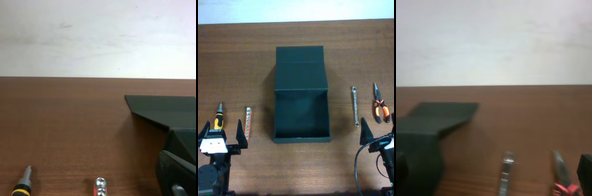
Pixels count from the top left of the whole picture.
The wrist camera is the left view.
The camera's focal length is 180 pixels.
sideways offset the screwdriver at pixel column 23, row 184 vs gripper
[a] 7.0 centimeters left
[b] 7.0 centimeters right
a
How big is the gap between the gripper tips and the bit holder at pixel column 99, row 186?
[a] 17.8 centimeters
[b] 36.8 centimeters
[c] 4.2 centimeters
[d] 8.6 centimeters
a
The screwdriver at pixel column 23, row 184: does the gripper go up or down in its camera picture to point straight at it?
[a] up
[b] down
b
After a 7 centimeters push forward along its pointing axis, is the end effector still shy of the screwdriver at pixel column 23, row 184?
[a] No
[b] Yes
b
